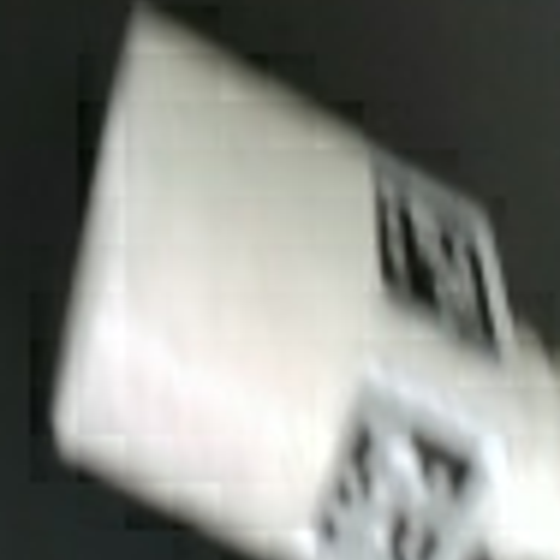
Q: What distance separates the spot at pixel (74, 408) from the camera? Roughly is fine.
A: 6 in.
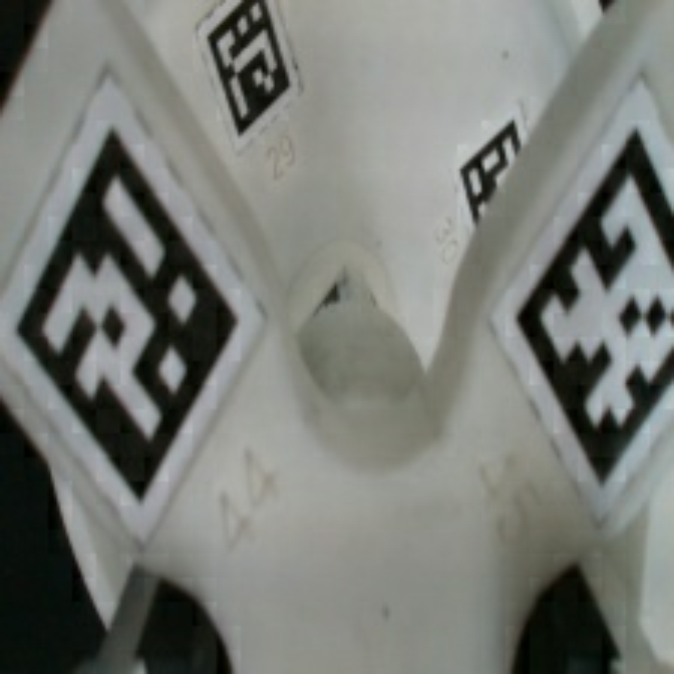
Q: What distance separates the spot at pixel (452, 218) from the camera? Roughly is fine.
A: 7 in.
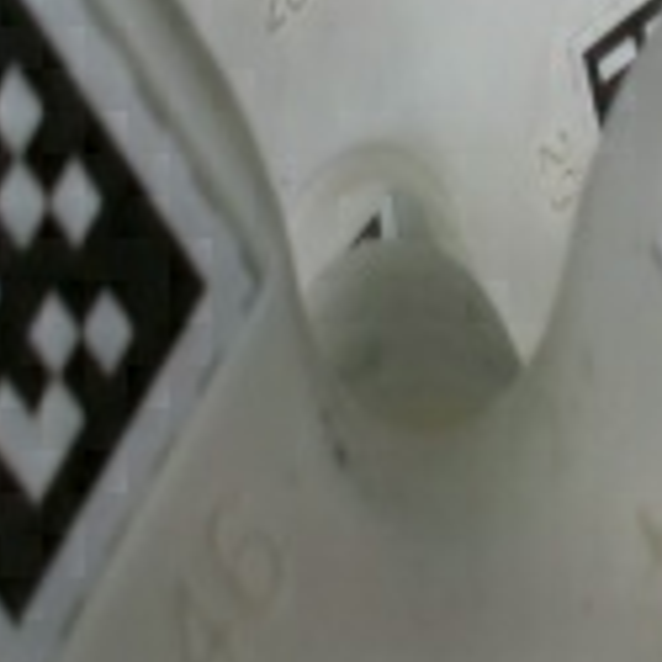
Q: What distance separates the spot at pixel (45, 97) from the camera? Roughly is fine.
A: 2 in.
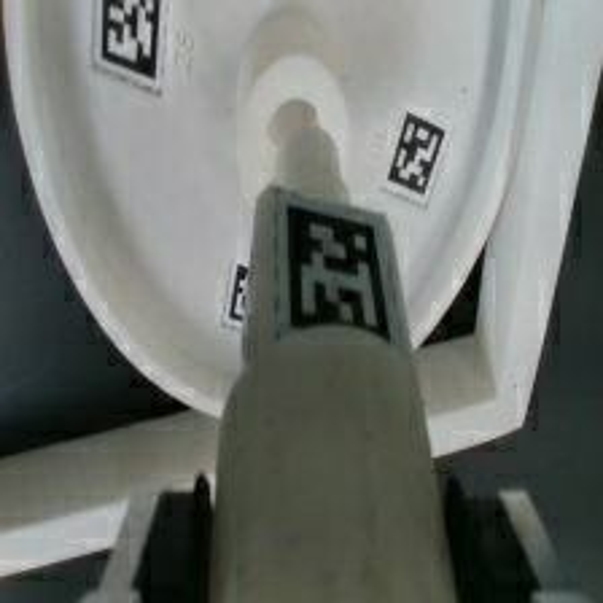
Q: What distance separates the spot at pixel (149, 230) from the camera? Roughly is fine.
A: 8 in.
